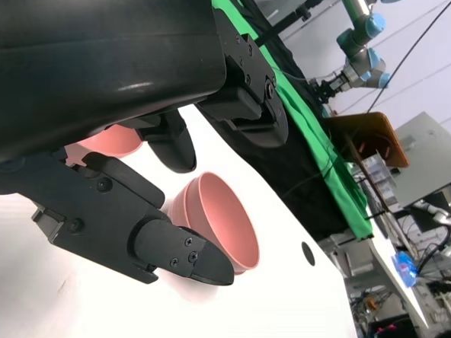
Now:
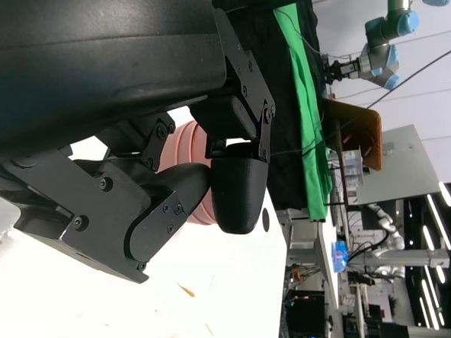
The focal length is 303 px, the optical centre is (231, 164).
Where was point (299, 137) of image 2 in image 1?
[313, 161]
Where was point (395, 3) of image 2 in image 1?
[355, 13]
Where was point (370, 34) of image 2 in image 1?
[345, 46]
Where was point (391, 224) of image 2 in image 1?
[448, 217]
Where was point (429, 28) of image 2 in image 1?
[398, 22]
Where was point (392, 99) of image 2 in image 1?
[392, 96]
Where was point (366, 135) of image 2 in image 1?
[379, 137]
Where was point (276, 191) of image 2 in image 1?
[311, 221]
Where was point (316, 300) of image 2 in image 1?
[403, 326]
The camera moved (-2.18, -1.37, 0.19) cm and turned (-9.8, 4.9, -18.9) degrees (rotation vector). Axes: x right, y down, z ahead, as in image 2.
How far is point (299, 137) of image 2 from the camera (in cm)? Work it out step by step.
Same point in image 1: (313, 161)
Lens distortion: small
Without the rotation = (313, 161) rotated by (9.8, -4.9, 18.9) degrees = (292, 133)
Shift in x = 292 - 299 = -7 px, too small to triangulate
Depth ~ 103.0 cm
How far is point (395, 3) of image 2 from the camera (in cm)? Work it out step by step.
Same point in image 1: (355, 13)
Lens distortion: small
Without the rotation = (355, 13) rotated by (9.8, -4.9, 18.9) degrees = (388, 0)
Shift in x = 388 - 395 = -7 px, too small to triangulate
Depth ~ 107.3 cm
